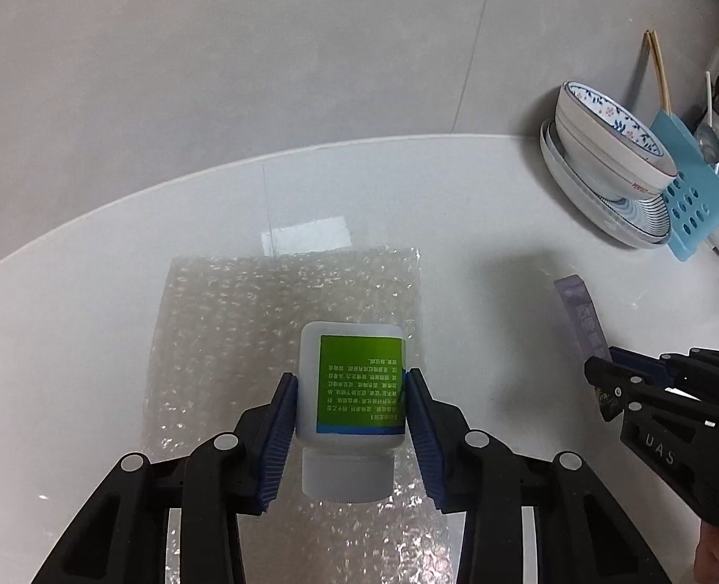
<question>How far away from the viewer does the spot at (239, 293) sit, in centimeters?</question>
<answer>It's 20.2 cm away.</answer>
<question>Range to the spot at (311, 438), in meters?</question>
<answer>I'd estimate 0.101 m.</answer>
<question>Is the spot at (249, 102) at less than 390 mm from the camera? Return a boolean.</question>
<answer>True</answer>
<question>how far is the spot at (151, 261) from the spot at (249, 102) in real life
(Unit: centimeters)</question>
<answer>About 14.8 cm, straight-line.</answer>
